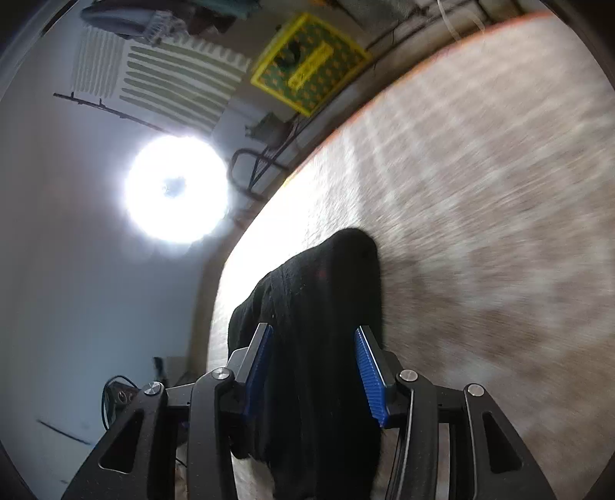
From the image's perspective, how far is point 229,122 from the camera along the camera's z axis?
33.76 inches

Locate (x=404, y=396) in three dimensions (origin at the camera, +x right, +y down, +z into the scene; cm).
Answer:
(3.3, 4.4, 6.6)

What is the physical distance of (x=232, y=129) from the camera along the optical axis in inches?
35.15

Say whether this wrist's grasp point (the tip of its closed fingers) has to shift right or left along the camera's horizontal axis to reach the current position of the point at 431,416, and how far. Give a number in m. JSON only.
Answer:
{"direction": "right", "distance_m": 0.036}

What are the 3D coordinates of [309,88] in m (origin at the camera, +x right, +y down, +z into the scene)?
(0.012, -0.585, 0.633)

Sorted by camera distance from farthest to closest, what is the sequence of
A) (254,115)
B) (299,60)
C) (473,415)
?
(254,115) > (299,60) > (473,415)

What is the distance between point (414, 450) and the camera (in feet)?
0.14

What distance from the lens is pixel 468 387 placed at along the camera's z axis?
0.197 ft

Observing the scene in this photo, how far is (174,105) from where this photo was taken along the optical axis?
696 millimetres

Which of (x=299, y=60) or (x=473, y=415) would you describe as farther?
(x=299, y=60)

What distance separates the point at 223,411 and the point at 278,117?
105.7 centimetres

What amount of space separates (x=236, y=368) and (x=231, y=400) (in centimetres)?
1.7

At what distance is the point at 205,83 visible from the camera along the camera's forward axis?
2.129 feet

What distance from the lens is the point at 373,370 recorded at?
0.08 meters

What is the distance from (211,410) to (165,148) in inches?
26.97

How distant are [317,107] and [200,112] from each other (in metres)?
0.48

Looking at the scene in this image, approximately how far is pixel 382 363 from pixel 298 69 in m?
0.83

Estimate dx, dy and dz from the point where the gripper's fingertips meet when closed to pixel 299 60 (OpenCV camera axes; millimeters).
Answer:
(-23, -689, 424)

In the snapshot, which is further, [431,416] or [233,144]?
[233,144]

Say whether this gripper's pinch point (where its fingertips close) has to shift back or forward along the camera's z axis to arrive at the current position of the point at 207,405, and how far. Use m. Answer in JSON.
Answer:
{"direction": "back", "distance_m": 0.070}

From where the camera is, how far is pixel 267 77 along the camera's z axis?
598mm

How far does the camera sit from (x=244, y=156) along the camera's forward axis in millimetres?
1020

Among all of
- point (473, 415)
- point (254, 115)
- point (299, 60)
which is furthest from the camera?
point (254, 115)

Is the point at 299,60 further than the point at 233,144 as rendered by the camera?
No

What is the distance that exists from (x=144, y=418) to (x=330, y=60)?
87.3cm

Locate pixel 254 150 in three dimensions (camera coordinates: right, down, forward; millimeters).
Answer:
(-242, -534, 1004)

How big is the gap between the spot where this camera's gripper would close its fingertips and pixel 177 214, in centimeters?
63.6
